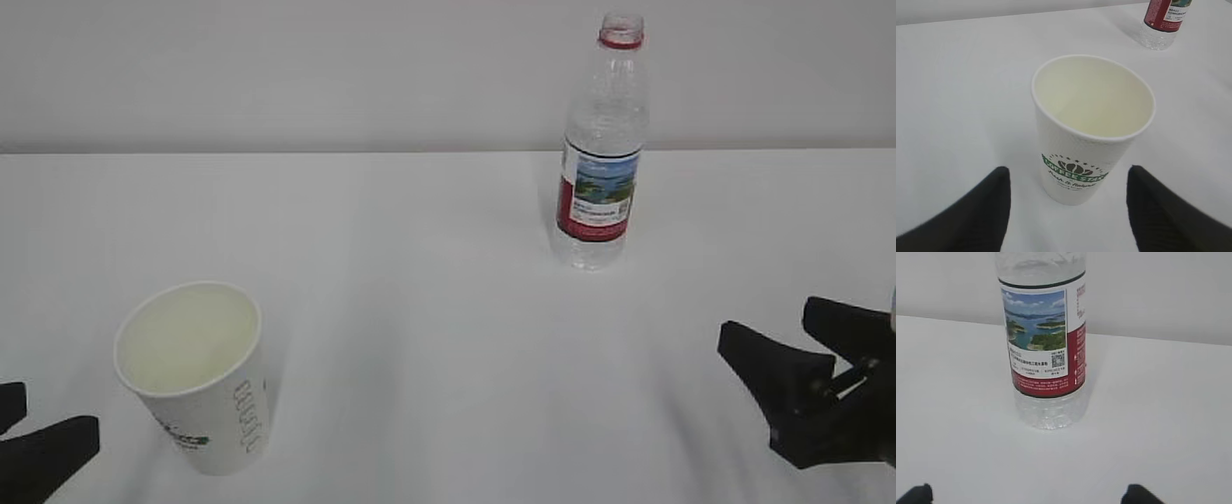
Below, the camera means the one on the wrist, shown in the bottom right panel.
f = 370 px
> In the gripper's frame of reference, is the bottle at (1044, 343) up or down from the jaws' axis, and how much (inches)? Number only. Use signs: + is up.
0.5
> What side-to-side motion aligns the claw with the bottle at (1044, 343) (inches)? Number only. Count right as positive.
0.7
